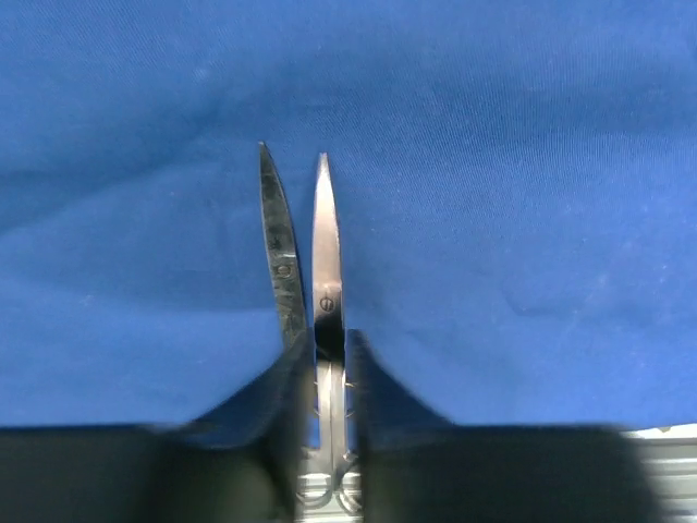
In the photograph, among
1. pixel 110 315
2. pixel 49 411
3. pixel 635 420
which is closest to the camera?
pixel 110 315

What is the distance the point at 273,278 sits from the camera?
0.505ft

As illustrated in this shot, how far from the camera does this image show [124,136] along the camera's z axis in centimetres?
11.8

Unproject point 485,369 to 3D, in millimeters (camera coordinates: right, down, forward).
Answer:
(58, 47, 191)

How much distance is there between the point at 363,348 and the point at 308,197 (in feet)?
0.168

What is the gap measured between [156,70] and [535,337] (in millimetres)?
170

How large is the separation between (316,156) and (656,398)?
207 millimetres

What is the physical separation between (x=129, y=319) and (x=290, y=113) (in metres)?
0.099

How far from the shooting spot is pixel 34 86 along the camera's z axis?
0.357 feet

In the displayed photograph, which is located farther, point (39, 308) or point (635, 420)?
point (635, 420)

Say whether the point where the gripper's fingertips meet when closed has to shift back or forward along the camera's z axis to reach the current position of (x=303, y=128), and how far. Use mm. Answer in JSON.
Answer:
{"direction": "back", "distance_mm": 26}

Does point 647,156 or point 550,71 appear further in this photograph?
point 647,156

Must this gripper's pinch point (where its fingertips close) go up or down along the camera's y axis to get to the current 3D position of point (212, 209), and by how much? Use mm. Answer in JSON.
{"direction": "up", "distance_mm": 42}

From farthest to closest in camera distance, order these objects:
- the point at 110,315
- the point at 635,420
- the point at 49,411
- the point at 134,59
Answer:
the point at 635,420 → the point at 49,411 → the point at 110,315 → the point at 134,59

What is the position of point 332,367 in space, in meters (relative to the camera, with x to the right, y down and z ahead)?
(-0.008, 0.037, 0.152)

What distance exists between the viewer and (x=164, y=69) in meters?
0.107

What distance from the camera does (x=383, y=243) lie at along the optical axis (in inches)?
5.93

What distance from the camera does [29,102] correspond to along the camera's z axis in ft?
0.365

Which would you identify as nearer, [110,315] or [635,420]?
[110,315]

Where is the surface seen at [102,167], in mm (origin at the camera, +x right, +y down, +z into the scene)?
(-74, -29, 124)

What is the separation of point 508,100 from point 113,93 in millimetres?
107

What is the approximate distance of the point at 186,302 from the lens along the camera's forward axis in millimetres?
156

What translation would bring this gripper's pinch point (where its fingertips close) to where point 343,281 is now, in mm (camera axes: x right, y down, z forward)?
(4, -18, 9)

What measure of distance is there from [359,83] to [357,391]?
0.259 ft

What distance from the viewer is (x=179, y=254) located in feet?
0.476

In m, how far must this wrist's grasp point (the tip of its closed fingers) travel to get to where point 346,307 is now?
0.019

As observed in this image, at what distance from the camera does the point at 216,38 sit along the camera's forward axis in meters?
0.104
